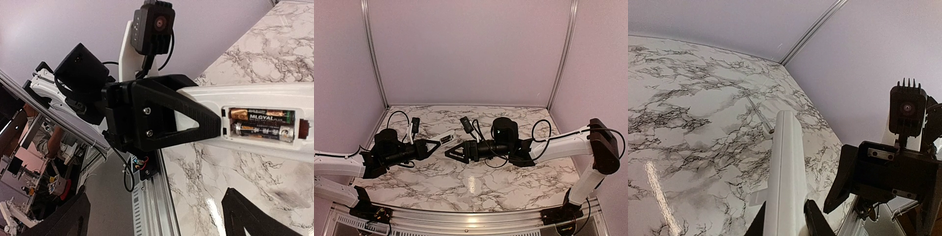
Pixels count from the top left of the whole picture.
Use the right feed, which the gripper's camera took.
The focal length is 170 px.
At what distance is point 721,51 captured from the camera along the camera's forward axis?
1.756ft

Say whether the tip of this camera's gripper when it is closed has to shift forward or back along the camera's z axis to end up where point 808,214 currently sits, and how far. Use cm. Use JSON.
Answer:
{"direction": "back", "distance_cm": 1.8}

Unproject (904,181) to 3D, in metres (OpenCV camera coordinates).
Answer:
(0.133, 0.069, 0.148)

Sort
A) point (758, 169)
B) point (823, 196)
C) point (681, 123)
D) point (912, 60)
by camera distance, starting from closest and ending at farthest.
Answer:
point (681, 123)
point (758, 169)
point (823, 196)
point (912, 60)

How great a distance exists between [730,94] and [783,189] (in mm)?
400

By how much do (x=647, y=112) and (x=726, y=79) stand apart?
0.866 ft

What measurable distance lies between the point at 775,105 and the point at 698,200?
1.289ft

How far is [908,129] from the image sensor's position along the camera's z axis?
0.13 meters

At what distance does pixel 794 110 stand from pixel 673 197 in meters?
0.50

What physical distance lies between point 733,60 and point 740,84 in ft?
0.46

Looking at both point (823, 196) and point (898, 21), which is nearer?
point (823, 196)

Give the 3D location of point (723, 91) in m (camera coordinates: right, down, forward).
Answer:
(-0.172, -0.080, 0.415)

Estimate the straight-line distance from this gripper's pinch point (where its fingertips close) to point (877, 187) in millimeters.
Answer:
130

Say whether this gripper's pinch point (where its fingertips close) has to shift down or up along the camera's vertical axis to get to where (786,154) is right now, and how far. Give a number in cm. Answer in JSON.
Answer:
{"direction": "up", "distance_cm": 3.4}

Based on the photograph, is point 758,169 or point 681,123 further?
point 758,169

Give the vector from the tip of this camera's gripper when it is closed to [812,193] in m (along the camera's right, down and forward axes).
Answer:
(0.061, 0.130, 0.299)

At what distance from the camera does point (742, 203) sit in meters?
0.26

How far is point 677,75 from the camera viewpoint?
0.33 m

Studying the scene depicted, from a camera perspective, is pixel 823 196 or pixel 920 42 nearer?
pixel 823 196

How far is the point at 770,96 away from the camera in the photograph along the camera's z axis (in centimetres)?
56.2

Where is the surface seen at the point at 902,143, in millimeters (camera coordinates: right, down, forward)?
(131, 25, 157)

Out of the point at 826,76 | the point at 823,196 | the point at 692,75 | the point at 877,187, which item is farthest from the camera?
the point at 826,76

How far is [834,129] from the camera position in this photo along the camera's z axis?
2.608ft

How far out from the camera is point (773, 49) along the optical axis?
77.6 cm

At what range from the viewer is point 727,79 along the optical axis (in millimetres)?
457

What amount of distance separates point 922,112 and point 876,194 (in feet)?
0.36

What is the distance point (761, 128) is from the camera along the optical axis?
0.42 m
